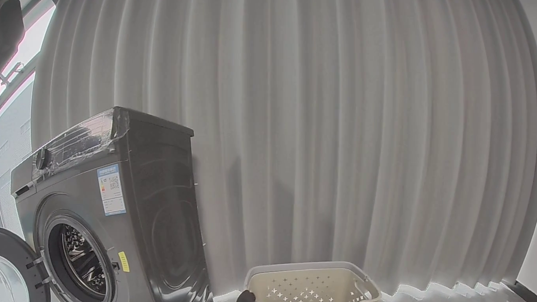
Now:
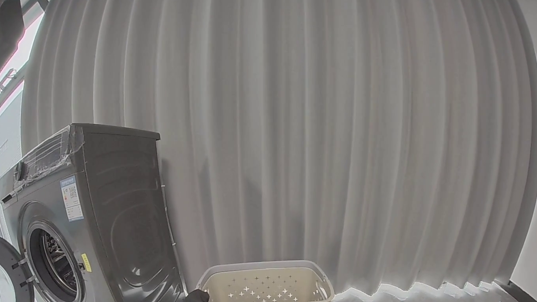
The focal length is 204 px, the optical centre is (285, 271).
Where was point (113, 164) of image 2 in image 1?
[154, 156]
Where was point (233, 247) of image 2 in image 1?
[260, 249]
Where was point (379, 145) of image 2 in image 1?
[404, 152]
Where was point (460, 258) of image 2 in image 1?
[472, 260]
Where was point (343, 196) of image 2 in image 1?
[370, 199]
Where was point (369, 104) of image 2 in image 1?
[396, 113]
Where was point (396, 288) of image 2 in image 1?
[414, 288]
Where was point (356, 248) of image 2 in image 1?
[380, 250]
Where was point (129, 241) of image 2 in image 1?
[168, 240]
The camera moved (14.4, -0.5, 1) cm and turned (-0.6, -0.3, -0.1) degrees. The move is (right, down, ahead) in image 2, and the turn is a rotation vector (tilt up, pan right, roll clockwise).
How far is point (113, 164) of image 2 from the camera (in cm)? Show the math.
Match in image 1: (154, 156)
Lens distortion: too large to triangulate
Depth by eye ~ 42.6 cm
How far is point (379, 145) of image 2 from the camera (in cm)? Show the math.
Match in image 1: (404, 152)
Lens distortion: too large to triangulate
Depth by eye ~ 77.9 cm
